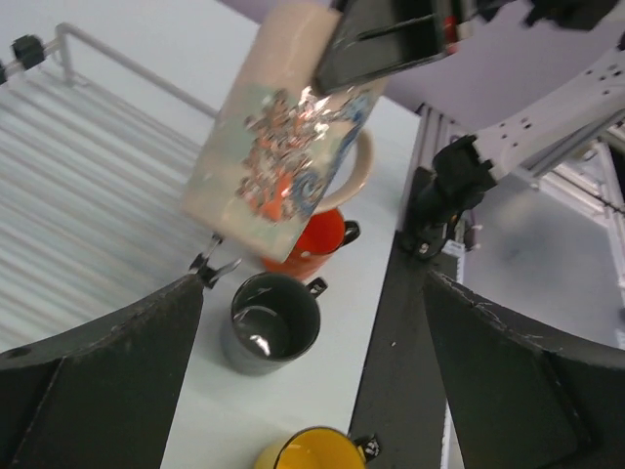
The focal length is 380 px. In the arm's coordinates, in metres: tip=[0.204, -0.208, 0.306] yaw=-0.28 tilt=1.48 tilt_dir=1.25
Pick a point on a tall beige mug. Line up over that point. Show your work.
Tall beige mug: at (274, 151)
Where the gripper would land: (209, 410)
Offset right in the image ≈ -0.014 m (as if seen from straight overhead; perspective puts the point's pixel right of the landing spot)
Offset up in the image ≈ 0.090 m
Image right, in the arm's axes = (cos(yaw), sin(yaw)) = (cos(-0.28), sin(-0.28)) = (0.961, -0.276)
Image up, in the arm's axes = (-sin(yaw), cos(yaw)) = (0.276, 0.961)
Move = offset right * image right + offset up * image up = -0.014 * (0.961, -0.276) + 0.090 * (0.276, 0.961) = (0.011, 0.090) m
Goal = tip + move = (0.204, -0.208) + (0.011, 0.090) = (0.215, -0.118) m
Length of the move = sqrt(0.011^2 + 0.090^2) = 0.091 m
Lined up before moving (within 0.02 m)? 0.091 >= 0.02, so no
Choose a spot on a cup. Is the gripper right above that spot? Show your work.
Cup: at (326, 234)
Where the gripper would land: (209, 410)
Offset right in the image ≈ 0.105 m
Offset up in the image ≈ 0.197 m
Image right, in the arm's axes = (cos(yaw), sin(yaw)) = (cos(-0.28), sin(-0.28)) = (0.961, -0.276)
Image up, in the arm's axes = (-sin(yaw), cos(yaw)) = (0.276, 0.961)
Move = offset right * image right + offset up * image up = 0.105 * (0.961, -0.276) + 0.197 * (0.276, 0.961) = (0.155, 0.160) m
Goal = tip + move = (0.204, -0.208) + (0.155, 0.160) = (0.359, -0.048) m
Length of the move = sqrt(0.155^2 + 0.160^2) = 0.223 m
Lined up (within 0.02 m)? 0.223 >= 0.02, so no
